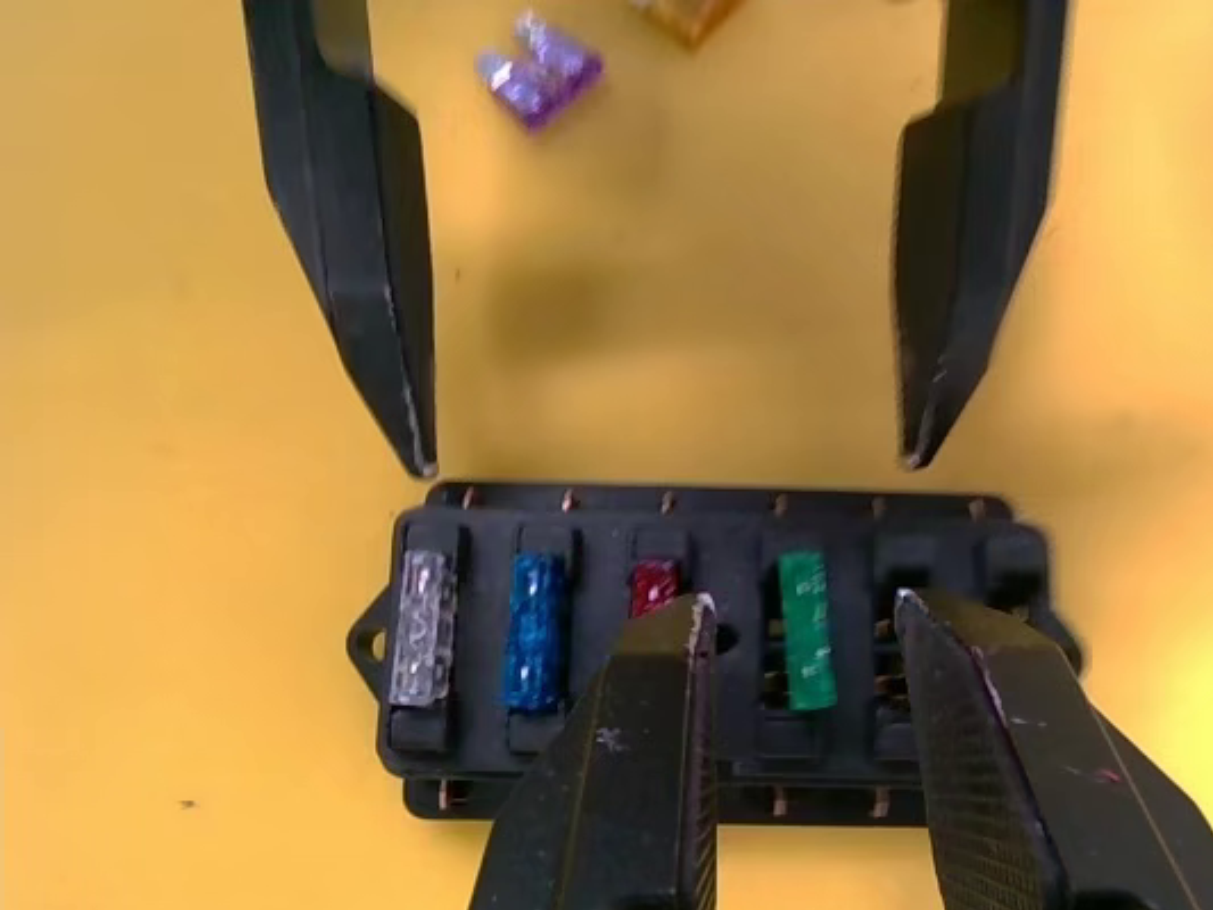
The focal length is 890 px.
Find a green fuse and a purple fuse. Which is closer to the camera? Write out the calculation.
Green fuse: at (804, 631), depth ≈ 11.8 cm
Purple fuse: at (535, 73), depth ≈ 15.9 cm
Comparison: 11.8 < 15.9
Closer: green fuse
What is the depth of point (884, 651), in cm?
12.0
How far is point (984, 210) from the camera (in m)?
0.115
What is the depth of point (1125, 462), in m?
0.147
